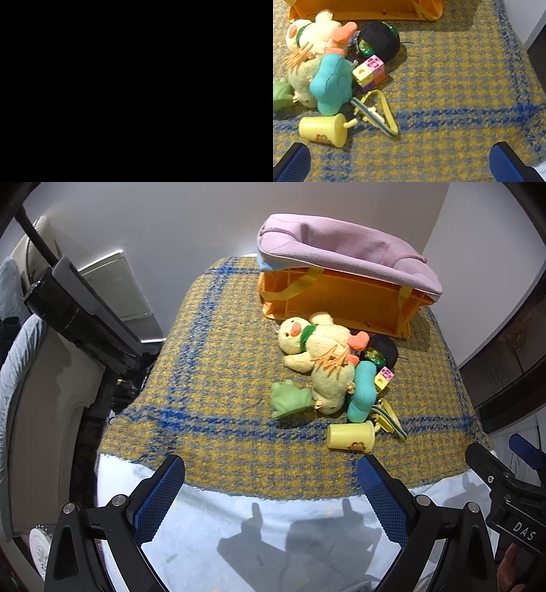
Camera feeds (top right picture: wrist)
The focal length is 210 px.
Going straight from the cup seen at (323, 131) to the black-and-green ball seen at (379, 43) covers 13.4 cm.
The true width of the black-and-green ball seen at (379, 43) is 5.9 cm.
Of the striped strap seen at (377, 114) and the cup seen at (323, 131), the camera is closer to the cup.
